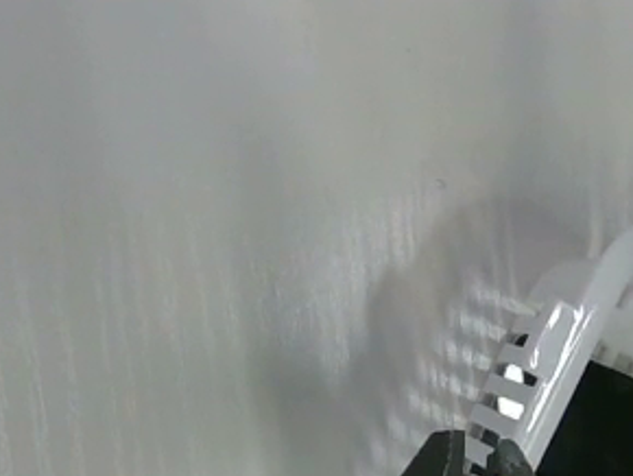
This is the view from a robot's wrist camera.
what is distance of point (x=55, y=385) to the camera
16.2 cm
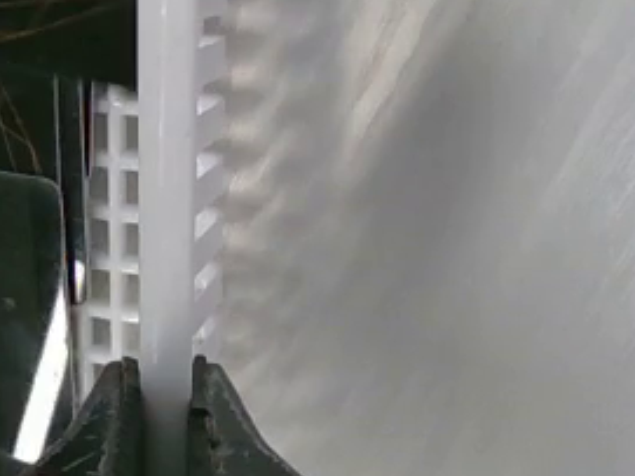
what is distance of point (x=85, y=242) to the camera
16.2 cm
